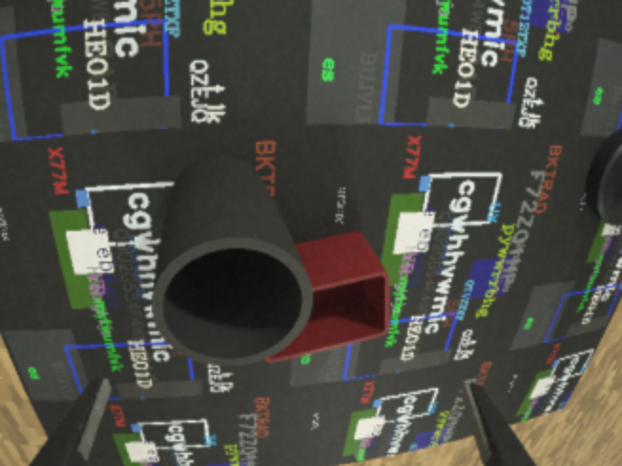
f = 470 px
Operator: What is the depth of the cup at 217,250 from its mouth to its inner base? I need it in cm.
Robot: Roughly 10.7 centimetres.
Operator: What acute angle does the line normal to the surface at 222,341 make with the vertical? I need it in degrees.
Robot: Roughly 89 deg.
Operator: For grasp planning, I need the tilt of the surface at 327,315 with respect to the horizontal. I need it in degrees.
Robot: Roughly 90 deg.
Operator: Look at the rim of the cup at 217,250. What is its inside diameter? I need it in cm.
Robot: Roughly 6.0 centimetres.
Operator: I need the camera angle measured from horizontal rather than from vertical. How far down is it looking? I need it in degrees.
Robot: Roughly 58 deg.
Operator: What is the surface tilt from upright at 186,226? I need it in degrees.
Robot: Roughly 2 deg.
